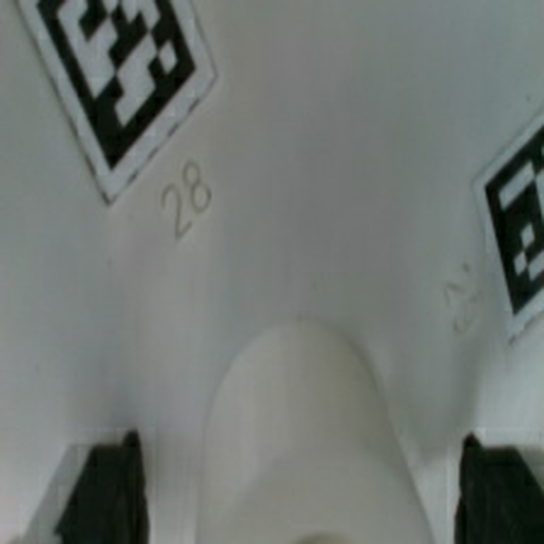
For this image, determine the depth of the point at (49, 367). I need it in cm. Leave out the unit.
7.9
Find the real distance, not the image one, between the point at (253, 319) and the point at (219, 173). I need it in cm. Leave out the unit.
1.9
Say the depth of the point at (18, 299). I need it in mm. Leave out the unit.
77
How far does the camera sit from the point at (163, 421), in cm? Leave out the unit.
8.4
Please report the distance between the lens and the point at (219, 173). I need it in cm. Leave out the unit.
7.6
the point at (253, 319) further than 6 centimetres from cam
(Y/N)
Y
